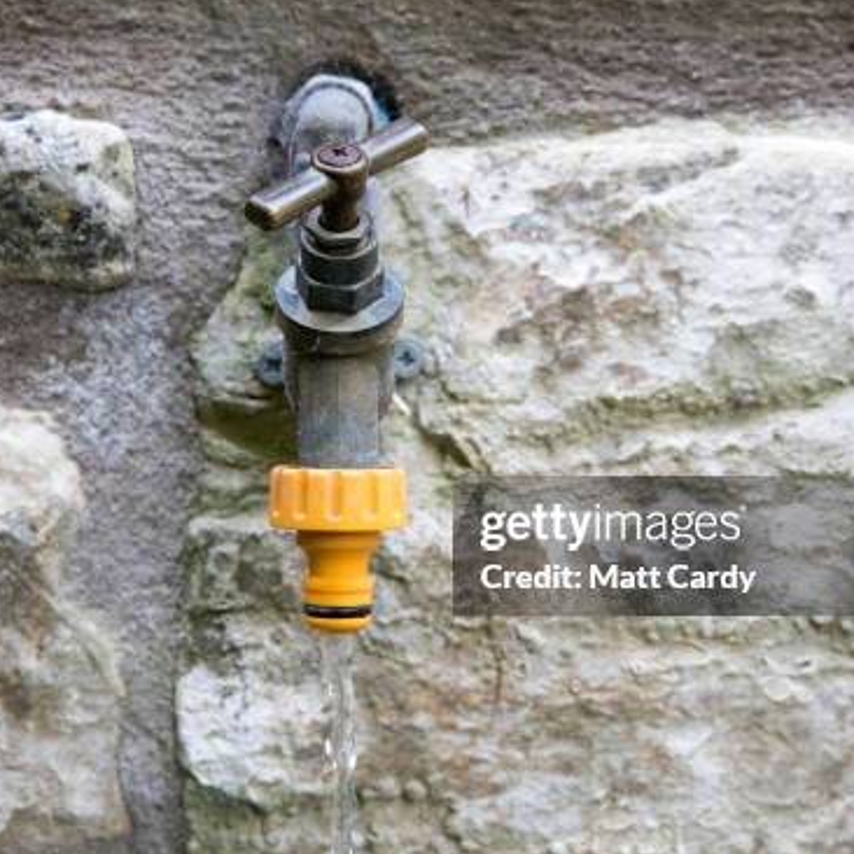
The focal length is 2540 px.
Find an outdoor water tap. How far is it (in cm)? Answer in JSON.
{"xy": [339, 372], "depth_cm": 67.5}
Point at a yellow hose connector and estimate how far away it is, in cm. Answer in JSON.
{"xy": [337, 535], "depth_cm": 65.8}
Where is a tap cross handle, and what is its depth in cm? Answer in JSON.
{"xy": [337, 178], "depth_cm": 63.8}
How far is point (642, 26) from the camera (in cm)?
72.2
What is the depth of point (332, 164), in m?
0.636
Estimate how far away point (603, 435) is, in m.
0.714
